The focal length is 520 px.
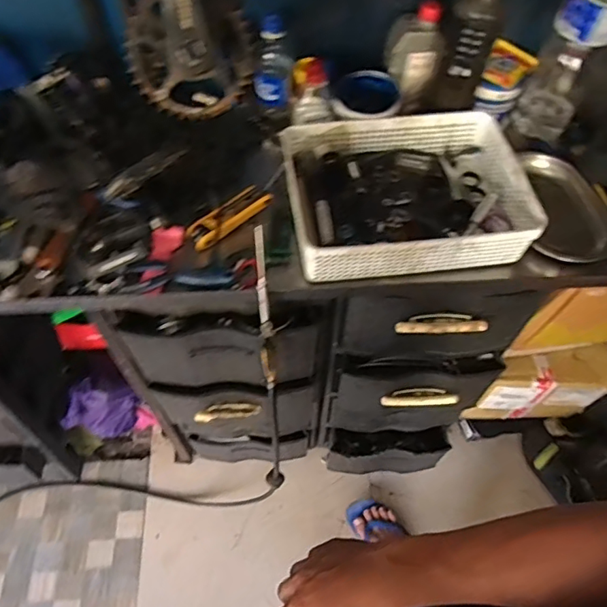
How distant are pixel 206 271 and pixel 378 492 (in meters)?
0.931

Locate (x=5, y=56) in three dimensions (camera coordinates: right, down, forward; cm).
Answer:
(-44.4, -36.9, 77.9)

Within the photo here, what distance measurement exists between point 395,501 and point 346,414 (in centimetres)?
35.0

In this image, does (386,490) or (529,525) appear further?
(386,490)

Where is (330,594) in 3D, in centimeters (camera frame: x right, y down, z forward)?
(2.4, 25.9, 46.5)

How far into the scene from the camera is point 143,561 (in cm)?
130.5

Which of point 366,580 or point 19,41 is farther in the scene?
point 19,41

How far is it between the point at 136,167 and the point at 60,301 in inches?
8.23

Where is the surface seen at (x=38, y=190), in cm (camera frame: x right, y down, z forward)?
(-36.4, -15.5, 71.7)

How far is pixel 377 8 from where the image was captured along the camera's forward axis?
836mm

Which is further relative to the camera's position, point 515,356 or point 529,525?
point 515,356

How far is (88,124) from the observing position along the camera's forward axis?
30.81 inches

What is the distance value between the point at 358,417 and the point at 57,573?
83.8 cm

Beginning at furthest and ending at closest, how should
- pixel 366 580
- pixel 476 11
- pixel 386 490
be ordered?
pixel 386 490 → pixel 476 11 → pixel 366 580

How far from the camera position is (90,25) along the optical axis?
2.536 feet

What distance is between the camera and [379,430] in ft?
4.272

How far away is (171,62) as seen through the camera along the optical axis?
0.568m

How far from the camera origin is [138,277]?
717mm

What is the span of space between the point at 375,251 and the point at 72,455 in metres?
1.092

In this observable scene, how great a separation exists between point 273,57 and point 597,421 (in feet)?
3.565

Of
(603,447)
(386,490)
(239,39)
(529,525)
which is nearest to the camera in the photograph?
(529,525)

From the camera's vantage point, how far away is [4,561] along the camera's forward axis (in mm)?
1296

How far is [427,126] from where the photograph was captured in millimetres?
821
